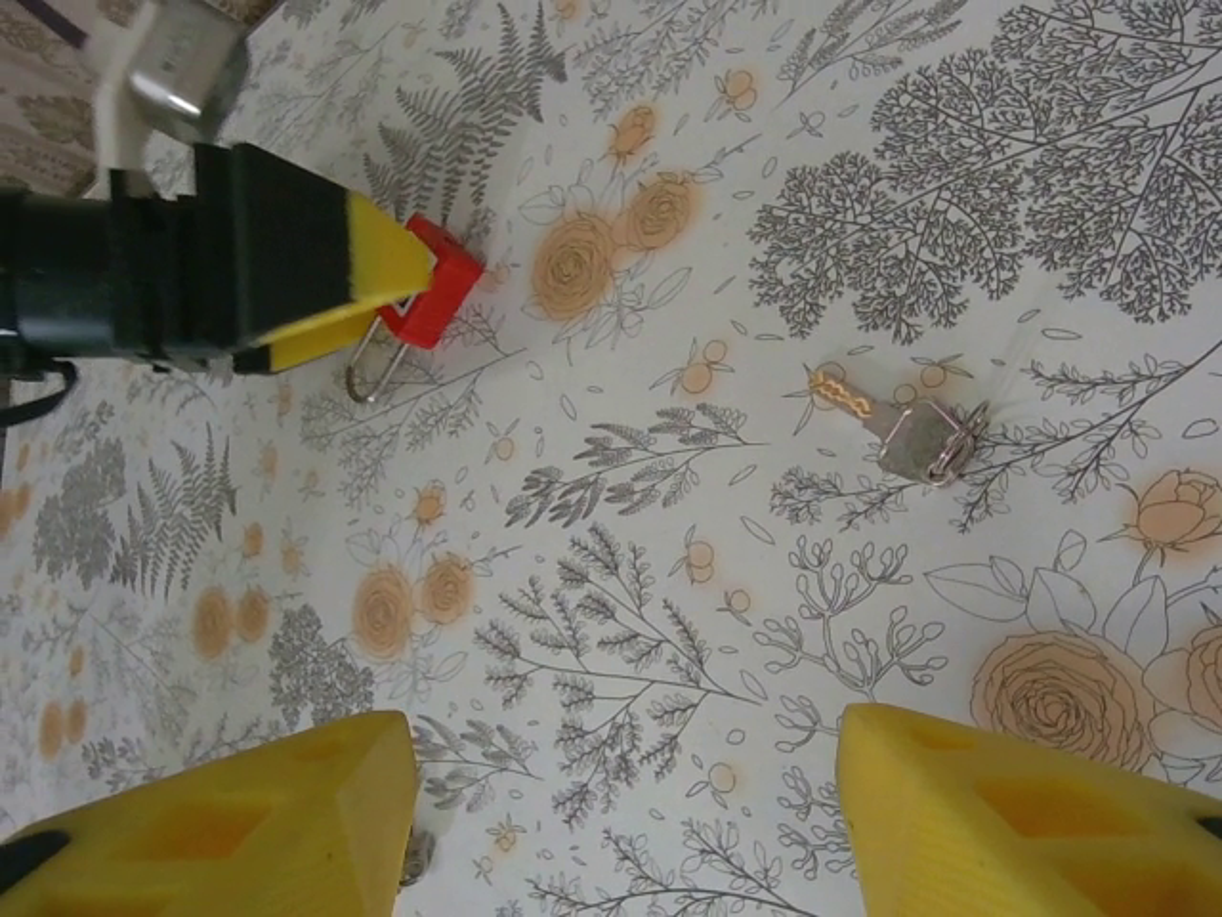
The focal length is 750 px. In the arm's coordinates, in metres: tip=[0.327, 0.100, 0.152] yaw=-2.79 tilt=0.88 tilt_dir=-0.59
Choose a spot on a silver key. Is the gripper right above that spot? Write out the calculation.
Silver key: pixel (927, 440)
Where the gripper would land: (915, 676)
Error right in the image ≈ 0.011 m
Error up in the image ≈ 0.065 m
Image right, in the arm's axes = (cos(yaw), sin(yaw)) = (cos(-2.79), sin(-2.79)) = (-0.939, -0.344)
Image up, in the arm's axes = (-sin(yaw), cos(yaw)) = (0.344, -0.939)
Move = error right × image right + error up × image up = 0.011 × (-0.939, -0.344) + 0.065 × (0.344, -0.939) = (0.012, -0.065) m
New position = tip + move = (0.327, 0.100) + (0.012, -0.065) = (0.339, 0.035) m
Distance to move = √(0.012² + (-0.065)²) = 0.066 m
Lined up (within 0.02 m)? 0.066 ≥ 0.02, so no
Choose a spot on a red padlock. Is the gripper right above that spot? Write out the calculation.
Red padlock: pixel (417, 319)
Where the gripper would land: (915, 676)
Error right in the image ≈ -0.188 m
Error up in the image ≈ 0.148 m
Image right, in the arm's axes = (cos(yaw), sin(yaw)) = (cos(-2.79), sin(-2.79)) = (-0.939, -0.344)
Image up, in the arm's axes = (-sin(yaw), cos(yaw)) = (0.344, -0.939)
Move = error right × image right + error up × image up = -0.188 × (-0.939, -0.344) + 0.148 × (0.344, -0.939) = (0.227, -0.074) m
New position = tip + move = (0.327, 0.100) + (0.227, -0.074) = (0.554, 0.026) m
Distance to move = √(0.227² + (-0.074)²) = 0.239 m
Lined up (within 0.02 m)? 0.239 ≥ 0.02, so no
